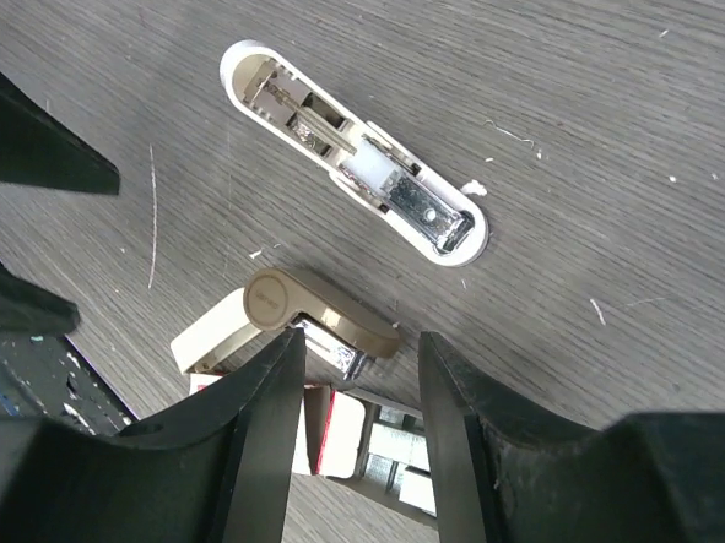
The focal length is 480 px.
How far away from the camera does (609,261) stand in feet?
0.548

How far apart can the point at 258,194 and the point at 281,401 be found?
5.71 inches

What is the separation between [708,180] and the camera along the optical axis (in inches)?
6.16

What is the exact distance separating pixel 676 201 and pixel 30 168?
24.2cm

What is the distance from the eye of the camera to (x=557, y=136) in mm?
178

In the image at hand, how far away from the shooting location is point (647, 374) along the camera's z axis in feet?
0.523

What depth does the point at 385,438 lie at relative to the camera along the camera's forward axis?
0.604ft

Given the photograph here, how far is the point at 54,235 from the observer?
300mm

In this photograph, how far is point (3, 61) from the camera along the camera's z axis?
0.338 meters

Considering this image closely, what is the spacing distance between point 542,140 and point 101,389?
262 mm

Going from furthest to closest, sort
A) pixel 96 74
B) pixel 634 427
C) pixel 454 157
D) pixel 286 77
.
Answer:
pixel 96 74, pixel 454 157, pixel 286 77, pixel 634 427

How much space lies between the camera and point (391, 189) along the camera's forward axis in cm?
18.8

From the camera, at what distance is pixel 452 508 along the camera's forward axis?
9.1 centimetres

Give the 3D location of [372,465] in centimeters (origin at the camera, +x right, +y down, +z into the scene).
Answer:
(0.4, 7.9, 19.4)

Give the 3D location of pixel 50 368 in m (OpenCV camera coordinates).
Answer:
(-0.190, 0.059, 0.292)

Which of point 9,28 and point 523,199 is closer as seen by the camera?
point 523,199

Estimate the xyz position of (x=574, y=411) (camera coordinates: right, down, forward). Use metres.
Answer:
(0.075, 0.050, 0.168)

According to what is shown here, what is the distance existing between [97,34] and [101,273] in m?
0.147

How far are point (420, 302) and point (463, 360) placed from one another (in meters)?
0.082

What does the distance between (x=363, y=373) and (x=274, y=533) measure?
105 millimetres

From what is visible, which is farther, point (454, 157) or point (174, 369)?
point (174, 369)

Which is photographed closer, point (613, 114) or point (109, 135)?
point (613, 114)

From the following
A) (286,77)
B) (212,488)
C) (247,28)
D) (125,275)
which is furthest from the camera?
(125,275)
